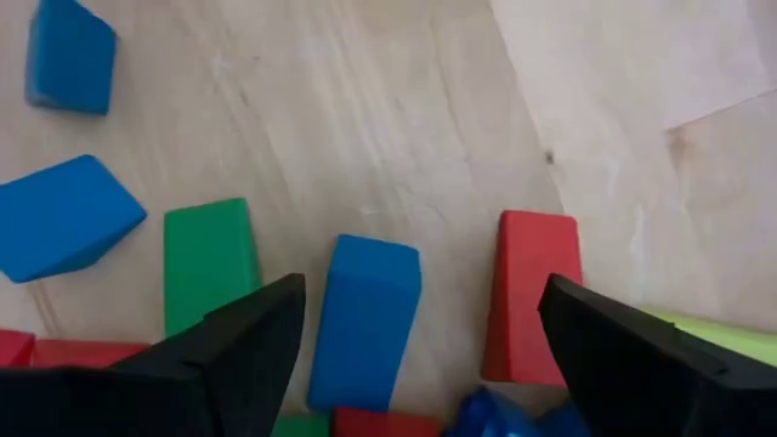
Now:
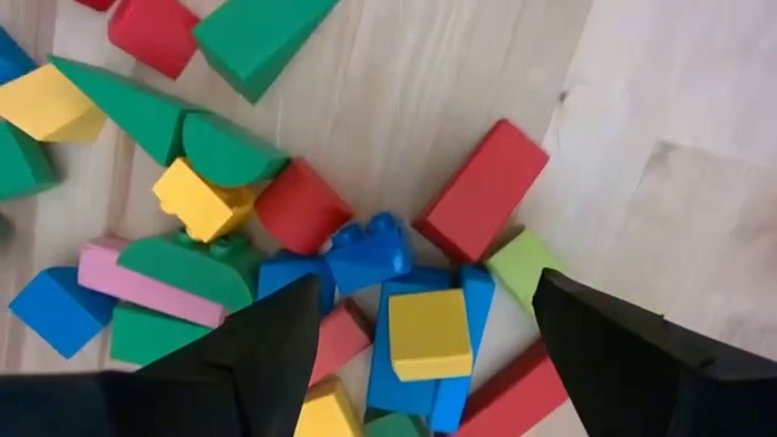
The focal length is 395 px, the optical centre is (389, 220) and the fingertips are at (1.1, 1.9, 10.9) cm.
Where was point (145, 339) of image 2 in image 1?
out of view
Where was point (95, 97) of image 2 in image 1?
out of view
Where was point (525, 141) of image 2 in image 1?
[543, 216]
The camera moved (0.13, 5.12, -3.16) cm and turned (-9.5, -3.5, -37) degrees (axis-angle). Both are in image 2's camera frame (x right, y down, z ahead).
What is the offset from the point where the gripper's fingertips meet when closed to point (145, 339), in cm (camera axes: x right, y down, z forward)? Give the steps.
Match in image 1: out of view, so can't triangulate
Depth ≈ 19.1 cm
Right of the camera ≈ -12.0 cm
Down from the camera ≈ 5.8 cm
From the fingertips = (right, down, depth) - fingertips = (-12.0, 5.8, 19.1) - (1.1, 1.9, 10.9) = (-13.1, 3.9, 8.2) cm
Between the fingers? no
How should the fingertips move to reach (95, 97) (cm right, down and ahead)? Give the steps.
Match in image 1: out of view, so can't triangulate
Depth ≈ 15.5 cm
Right of the camera ≈ -11.7 cm
Down from the camera ≈ -4.9 cm
From the fingertips = (right, down, depth) - fingertips = (-11.7, -4.9, 15.5) - (1.1, 1.9, 10.9) = (-12.8, -6.8, 4.6) cm
Between the fingers? no
